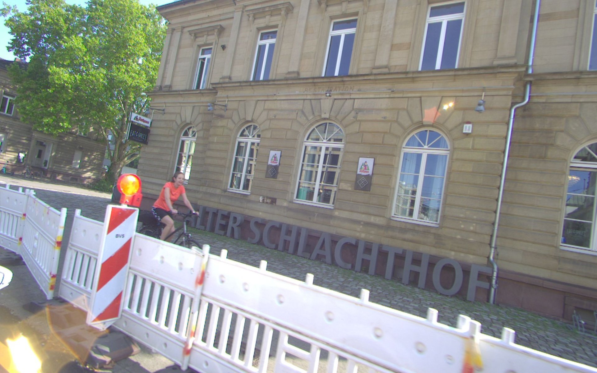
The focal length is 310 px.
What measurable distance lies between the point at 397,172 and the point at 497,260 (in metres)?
3.42

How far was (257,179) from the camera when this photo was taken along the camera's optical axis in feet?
37.8

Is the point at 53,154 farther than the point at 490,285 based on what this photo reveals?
Yes

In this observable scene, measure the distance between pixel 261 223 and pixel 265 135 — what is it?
3.23 meters

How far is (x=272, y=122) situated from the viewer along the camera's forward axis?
11.4 m

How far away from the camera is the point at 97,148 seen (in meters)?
39.3

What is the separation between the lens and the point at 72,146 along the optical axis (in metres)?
36.8

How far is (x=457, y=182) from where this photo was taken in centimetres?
829

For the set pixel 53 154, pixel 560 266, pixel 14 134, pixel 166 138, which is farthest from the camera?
pixel 53 154

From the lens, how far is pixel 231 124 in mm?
12436

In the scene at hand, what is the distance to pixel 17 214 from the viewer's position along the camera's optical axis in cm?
485

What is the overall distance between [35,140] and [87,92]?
37.5ft

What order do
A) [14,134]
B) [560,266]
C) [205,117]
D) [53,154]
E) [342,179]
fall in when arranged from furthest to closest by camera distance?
[53,154]
[14,134]
[205,117]
[342,179]
[560,266]

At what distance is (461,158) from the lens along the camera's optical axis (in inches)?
326

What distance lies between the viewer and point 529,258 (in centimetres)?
773

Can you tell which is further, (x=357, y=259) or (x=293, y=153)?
(x=293, y=153)

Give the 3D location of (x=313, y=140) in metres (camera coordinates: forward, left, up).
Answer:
(11.51, -0.53, 1.95)

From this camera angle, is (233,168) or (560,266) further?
(233,168)

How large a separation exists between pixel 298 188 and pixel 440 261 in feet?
17.0

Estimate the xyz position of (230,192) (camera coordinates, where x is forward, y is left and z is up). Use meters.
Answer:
(12.07, 2.72, 0.10)

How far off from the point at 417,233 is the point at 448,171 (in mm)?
1881

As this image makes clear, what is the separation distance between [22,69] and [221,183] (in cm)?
2920

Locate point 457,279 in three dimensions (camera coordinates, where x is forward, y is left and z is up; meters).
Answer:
(7.55, -3.88, -2.00)
